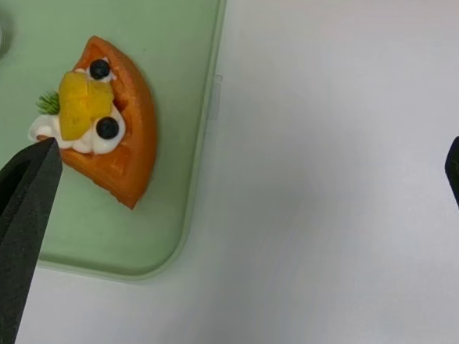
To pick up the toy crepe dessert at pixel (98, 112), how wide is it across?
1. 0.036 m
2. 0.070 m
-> 2
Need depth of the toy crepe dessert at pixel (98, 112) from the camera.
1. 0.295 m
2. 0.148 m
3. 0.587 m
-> 1
